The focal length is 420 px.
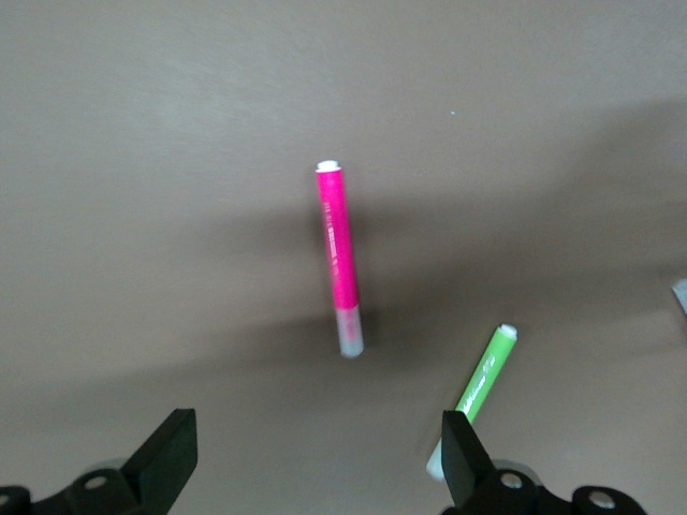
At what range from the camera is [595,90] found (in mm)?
267

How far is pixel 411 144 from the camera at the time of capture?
26.5 centimetres

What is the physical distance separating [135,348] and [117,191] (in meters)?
0.107

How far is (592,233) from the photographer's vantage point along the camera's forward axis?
0.966ft

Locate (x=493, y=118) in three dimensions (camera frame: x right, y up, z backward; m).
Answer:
(0.094, 0.092, -0.266)

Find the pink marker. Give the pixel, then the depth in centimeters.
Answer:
[338, 256], 27.4 centimeters

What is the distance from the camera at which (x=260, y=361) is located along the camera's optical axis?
0.296m

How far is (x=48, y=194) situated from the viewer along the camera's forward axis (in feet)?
0.825

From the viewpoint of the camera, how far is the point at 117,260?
0.267 m

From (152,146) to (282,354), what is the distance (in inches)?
6.31

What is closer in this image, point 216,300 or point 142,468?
point 142,468

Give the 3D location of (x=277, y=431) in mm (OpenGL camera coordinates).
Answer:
(-52, -128, -313)

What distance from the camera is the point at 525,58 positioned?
0.258 m

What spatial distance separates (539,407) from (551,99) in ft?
0.759

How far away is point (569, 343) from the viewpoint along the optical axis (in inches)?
12.51

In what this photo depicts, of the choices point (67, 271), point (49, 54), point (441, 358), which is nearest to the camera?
point (49, 54)

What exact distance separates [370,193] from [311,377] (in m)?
0.139

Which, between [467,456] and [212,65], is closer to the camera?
[467,456]
